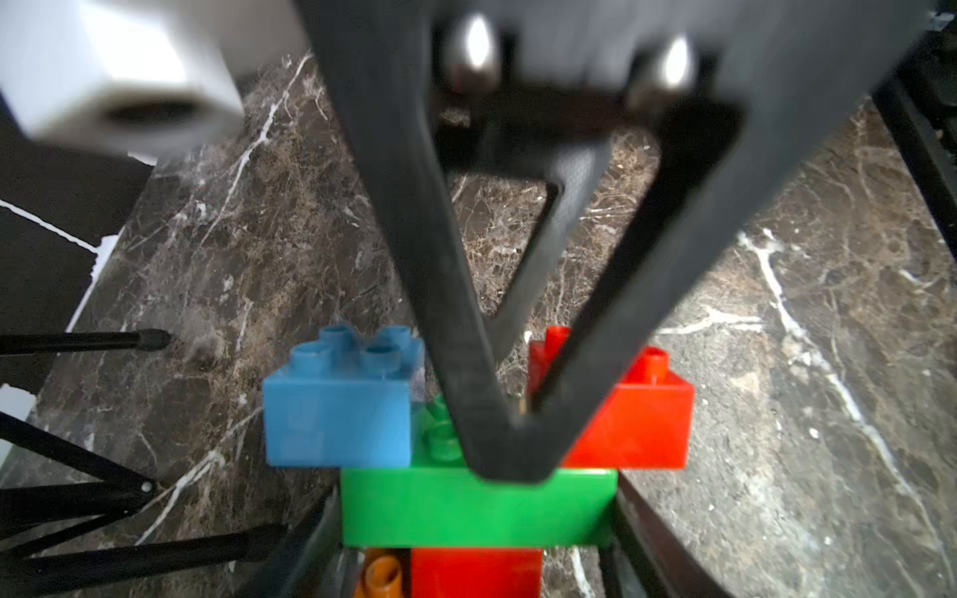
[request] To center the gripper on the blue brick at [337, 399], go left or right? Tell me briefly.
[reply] In this image, the blue brick at [337, 399] sits on the gripper's left.
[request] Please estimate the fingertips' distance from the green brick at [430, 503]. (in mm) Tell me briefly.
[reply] Measured from the fingertips, the green brick at [430, 503] is 22mm away.
